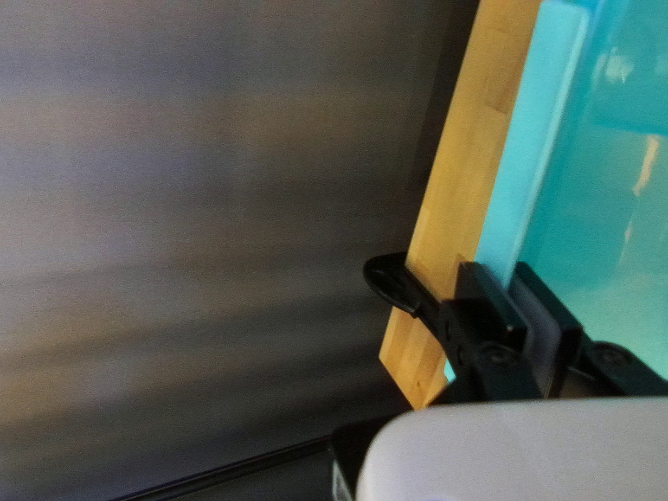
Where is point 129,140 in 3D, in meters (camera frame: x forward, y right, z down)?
(0.512, -0.218, -0.117)

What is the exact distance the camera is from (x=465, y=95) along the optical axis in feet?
1.523

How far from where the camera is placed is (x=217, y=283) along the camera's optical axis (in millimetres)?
647

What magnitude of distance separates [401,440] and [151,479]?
0.834 m

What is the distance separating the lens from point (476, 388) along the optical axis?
4.44 inches

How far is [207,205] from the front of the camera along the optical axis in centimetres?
58.7

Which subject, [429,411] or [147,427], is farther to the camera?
[147,427]

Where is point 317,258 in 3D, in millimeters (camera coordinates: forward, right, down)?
(704, -24, 12)

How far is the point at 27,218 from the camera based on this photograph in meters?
0.502

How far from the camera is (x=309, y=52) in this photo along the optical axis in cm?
55.5

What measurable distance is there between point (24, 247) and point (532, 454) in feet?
1.882

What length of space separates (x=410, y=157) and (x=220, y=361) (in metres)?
0.403

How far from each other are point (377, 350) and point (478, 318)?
2.448ft

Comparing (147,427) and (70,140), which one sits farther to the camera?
(147,427)

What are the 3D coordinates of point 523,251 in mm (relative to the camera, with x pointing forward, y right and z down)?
(164, 61, 0)

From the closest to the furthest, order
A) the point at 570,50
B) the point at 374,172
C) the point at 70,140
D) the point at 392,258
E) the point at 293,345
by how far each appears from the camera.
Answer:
the point at 570,50, the point at 70,140, the point at 392,258, the point at 374,172, the point at 293,345

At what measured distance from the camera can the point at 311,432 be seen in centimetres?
89.6

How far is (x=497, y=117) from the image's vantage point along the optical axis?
0.434 metres

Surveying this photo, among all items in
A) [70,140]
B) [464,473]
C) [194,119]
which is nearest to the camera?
[464,473]

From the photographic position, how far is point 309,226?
2.198ft

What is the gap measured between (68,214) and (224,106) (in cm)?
20.8

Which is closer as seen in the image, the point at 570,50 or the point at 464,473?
the point at 464,473

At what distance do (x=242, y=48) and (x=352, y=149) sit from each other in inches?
7.44
